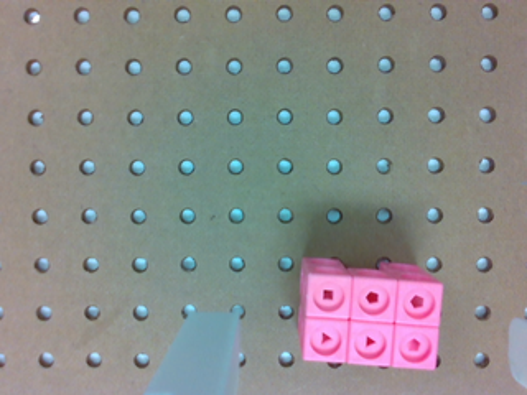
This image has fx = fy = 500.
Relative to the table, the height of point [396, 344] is 39 mm.
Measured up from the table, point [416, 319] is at 39 mm.
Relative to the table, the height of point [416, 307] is 36 mm.
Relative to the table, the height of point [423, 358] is 38 mm.
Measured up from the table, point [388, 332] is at 39 mm.
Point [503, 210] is 0 mm above the table.
